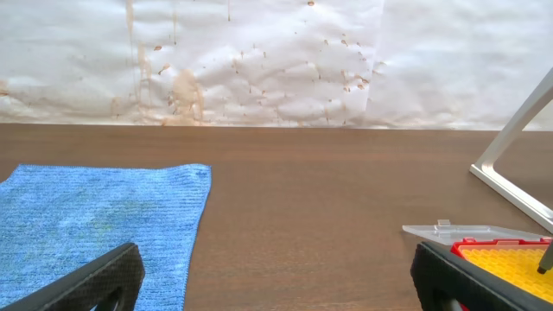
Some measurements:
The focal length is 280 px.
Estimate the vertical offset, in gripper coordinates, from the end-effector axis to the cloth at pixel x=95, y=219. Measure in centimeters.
14.7 centimeters down
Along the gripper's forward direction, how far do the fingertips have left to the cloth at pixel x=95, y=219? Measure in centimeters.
Roughly 18.4 centimeters
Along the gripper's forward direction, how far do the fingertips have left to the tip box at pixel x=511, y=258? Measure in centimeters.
Roughly 13.4 centimeters
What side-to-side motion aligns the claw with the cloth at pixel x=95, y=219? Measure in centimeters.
22.6 centimeters left
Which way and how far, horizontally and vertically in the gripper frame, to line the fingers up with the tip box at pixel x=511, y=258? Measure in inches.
8.6 inches right, then 5.1 inches down
